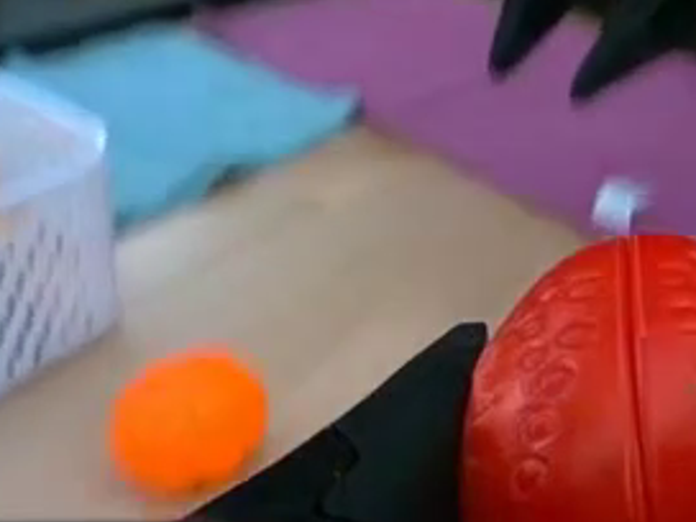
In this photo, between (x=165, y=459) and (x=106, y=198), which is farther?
(x=106, y=198)

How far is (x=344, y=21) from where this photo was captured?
68.9cm

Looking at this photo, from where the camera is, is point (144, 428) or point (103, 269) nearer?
point (144, 428)

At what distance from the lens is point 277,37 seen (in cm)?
66.2

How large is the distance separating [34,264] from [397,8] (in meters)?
0.467

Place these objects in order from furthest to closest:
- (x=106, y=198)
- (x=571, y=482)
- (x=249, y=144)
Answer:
(x=249, y=144), (x=106, y=198), (x=571, y=482)

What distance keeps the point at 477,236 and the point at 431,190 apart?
2.04 inches

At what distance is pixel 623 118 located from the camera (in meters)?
0.532

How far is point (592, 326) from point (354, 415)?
0.077 feet

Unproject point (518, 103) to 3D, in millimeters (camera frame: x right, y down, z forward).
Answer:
(116, -108, 555)

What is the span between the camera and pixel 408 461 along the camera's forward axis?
0.069m

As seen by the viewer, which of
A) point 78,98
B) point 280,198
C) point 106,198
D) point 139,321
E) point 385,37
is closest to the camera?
point 106,198

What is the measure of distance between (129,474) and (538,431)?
0.256 m

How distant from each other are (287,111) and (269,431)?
27.4 centimetres

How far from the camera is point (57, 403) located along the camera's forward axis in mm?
350

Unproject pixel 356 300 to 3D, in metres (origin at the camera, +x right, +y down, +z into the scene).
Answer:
(0.006, 0.018, 0.393)

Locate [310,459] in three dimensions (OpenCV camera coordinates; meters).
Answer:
(-0.003, 0.016, 0.071)

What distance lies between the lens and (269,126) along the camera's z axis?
1.761ft

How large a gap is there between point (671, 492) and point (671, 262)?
0.024m

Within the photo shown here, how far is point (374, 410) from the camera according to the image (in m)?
0.079

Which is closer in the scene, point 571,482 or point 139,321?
point 571,482

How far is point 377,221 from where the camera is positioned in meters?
0.449

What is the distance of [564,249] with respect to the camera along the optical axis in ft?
1.374
